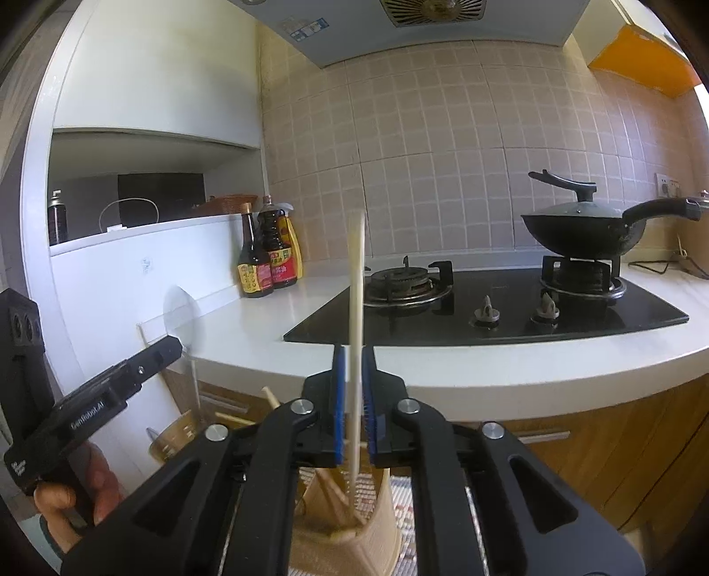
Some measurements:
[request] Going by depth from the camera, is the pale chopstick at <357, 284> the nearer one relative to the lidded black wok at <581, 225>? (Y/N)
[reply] Y
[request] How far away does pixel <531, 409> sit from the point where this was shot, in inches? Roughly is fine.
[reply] Depth: 9 inches.
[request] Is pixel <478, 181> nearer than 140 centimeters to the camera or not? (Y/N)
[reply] Y
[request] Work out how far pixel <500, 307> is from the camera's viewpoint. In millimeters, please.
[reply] Its depth is about 413 millimeters.
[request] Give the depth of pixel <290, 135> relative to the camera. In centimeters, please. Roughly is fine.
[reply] It's roughly 84 centimeters from the lens.
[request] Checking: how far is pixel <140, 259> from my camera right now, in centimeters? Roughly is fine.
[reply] 47 centimeters.
